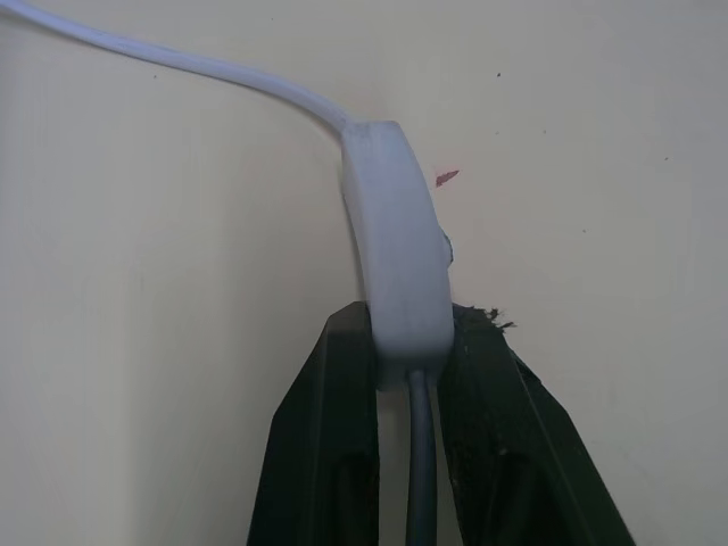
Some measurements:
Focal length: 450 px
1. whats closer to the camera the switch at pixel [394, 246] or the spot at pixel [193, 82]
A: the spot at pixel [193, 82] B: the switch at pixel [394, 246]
B
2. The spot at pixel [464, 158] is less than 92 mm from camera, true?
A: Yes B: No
B
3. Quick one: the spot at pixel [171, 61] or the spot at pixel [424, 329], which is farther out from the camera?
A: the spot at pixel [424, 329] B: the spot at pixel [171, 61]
B
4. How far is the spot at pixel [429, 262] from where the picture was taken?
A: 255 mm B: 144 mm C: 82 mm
C
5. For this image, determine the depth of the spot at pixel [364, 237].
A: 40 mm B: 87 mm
B
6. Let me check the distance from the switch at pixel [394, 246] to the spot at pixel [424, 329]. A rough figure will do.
17 mm
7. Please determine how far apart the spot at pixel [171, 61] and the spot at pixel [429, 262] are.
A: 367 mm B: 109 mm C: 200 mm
B
